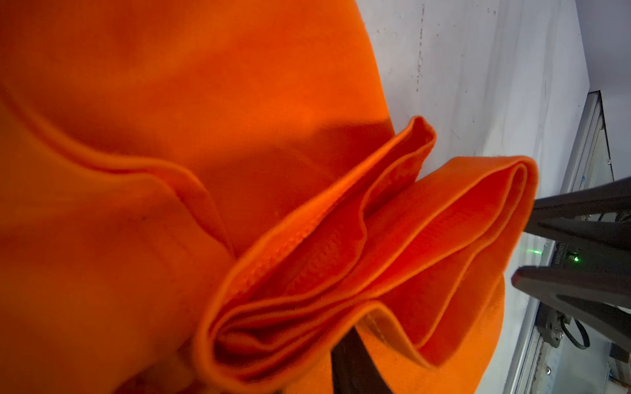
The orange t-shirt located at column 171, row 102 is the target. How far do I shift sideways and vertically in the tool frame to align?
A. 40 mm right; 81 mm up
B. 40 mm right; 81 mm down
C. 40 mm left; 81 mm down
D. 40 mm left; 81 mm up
D
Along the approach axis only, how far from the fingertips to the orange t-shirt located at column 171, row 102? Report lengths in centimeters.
0.6 cm.
